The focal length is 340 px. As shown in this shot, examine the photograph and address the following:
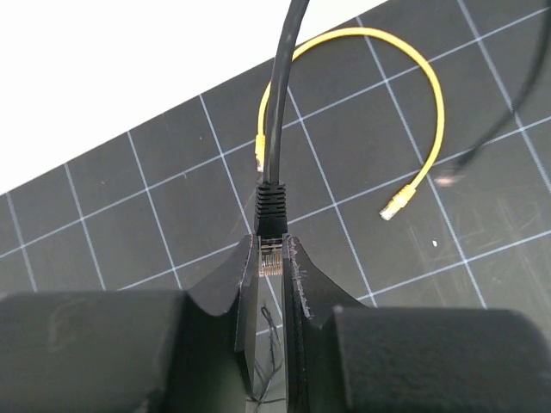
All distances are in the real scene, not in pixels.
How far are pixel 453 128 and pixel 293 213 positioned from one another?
0.644 feet

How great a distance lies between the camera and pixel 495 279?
345mm

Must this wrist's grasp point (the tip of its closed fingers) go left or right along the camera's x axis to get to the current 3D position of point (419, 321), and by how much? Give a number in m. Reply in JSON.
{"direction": "right", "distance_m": 0.017}

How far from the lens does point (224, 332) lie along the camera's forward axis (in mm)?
46

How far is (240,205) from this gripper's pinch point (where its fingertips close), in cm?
25.7

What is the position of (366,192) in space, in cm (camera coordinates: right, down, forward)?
(9.9, -1.5, 37.5)

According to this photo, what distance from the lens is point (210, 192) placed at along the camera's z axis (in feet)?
1.35

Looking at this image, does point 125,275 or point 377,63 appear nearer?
point 377,63

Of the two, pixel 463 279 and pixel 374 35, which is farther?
pixel 374 35

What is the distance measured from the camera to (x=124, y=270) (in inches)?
16.92

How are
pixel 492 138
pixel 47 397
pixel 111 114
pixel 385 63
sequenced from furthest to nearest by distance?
1. pixel 111 114
2. pixel 385 63
3. pixel 492 138
4. pixel 47 397

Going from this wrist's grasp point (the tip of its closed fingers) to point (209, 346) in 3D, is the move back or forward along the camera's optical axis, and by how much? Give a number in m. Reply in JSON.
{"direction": "back", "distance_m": 0.102}

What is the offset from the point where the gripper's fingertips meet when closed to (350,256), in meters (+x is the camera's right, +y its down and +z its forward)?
(0.085, 0.038, 0.226)

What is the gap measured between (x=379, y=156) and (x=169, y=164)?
0.25 m

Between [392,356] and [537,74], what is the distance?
435mm

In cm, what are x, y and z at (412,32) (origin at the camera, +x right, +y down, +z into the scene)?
(15.1, -19.4, 37.2)

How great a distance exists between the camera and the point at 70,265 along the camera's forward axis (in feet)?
1.46

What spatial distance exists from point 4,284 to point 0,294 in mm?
16

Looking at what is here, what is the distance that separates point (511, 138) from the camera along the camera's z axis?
34.8 centimetres

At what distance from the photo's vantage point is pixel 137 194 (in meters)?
0.43

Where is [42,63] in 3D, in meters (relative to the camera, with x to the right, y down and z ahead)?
(-0.210, -0.128, 0.299)

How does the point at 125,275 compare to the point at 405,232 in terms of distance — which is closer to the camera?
the point at 405,232

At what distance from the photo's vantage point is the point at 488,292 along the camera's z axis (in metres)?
0.35

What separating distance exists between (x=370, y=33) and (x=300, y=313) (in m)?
0.39

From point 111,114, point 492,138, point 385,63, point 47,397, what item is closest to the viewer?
point 47,397

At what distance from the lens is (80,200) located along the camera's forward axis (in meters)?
0.45

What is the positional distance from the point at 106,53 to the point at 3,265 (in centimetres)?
35.2
